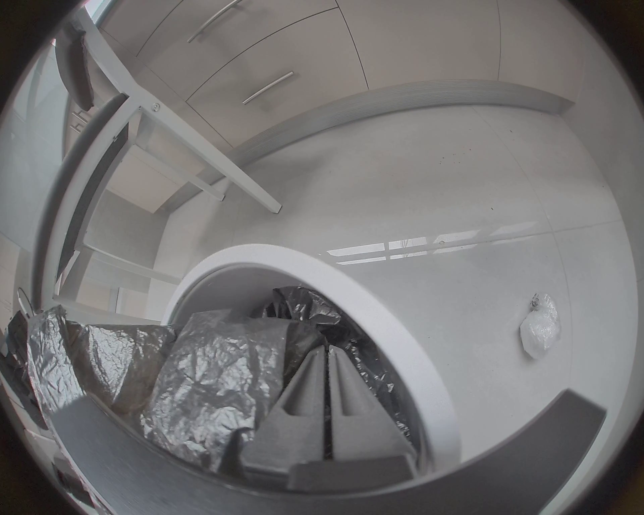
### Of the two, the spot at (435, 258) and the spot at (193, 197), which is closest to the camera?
spot at (435, 258)

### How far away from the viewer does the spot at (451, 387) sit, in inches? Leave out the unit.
7.6

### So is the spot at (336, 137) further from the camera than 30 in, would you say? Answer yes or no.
No

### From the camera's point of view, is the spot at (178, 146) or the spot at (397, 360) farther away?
spot at (178, 146)

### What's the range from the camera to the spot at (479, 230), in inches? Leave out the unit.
9.7

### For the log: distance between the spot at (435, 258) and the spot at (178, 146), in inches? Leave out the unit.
32.4

